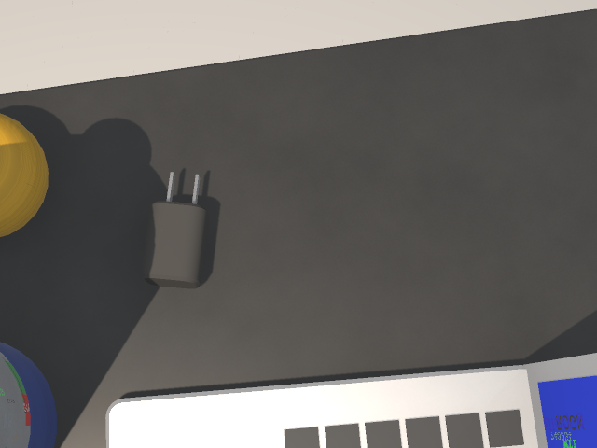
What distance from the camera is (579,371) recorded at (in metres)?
0.329

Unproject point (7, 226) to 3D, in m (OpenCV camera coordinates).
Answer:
(-0.136, 0.001, 0.362)

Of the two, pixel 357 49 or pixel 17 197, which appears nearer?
pixel 17 197

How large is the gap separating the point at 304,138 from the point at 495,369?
151 mm

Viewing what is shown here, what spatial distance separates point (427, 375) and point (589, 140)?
155 mm

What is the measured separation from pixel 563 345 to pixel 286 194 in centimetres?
15.8

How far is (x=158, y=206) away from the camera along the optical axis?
1.221ft

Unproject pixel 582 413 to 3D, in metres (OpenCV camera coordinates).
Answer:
(0.120, 0.080, 0.327)

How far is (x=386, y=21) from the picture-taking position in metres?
1.135

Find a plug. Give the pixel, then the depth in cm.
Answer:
(175, 242), 36.7 cm

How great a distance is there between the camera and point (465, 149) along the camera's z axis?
409 mm

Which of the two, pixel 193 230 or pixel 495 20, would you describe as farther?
pixel 495 20

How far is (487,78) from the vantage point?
16.49 inches

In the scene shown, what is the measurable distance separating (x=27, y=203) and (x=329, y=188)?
0.488 ft

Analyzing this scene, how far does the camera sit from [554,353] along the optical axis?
0.384 metres

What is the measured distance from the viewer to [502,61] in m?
0.422

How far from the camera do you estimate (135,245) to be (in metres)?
0.394
